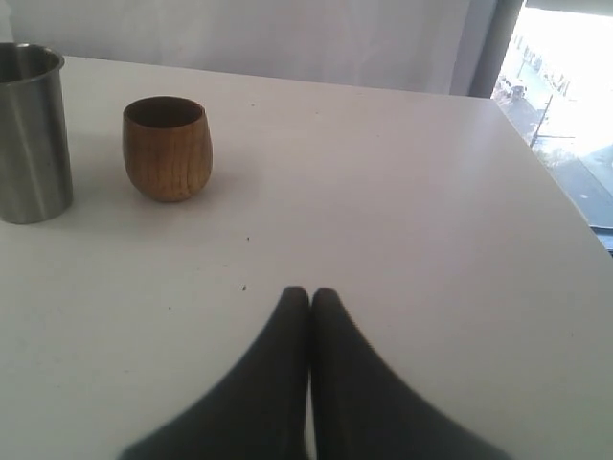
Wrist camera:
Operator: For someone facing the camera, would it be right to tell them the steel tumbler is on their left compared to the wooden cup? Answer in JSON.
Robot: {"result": "no"}
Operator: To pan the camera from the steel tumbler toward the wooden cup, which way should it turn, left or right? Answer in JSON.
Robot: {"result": "right"}
